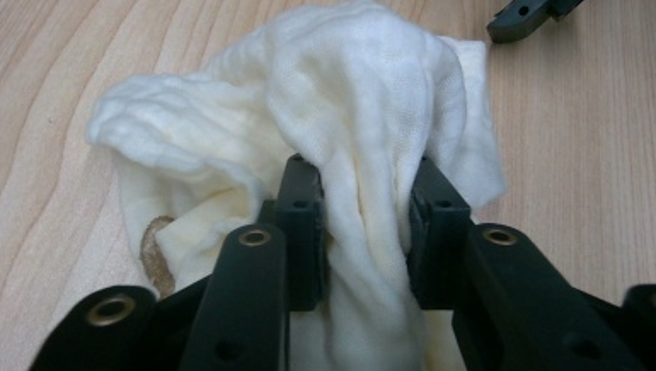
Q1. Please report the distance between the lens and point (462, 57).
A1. Estimated at 11.3 centimeters.

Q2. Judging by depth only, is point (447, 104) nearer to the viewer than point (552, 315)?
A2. No

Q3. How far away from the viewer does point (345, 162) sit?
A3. 9.1 centimeters, roughly.

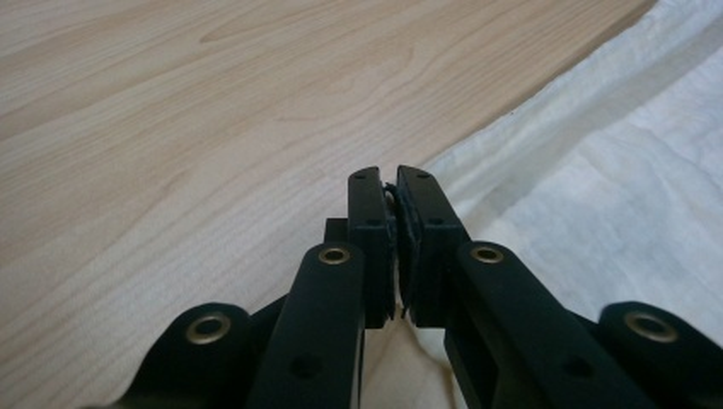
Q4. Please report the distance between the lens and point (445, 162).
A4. Estimated at 14.8 centimeters.

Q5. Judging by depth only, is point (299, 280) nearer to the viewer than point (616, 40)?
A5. Yes

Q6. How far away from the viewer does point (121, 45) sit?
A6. 17.5 centimeters, roughly.

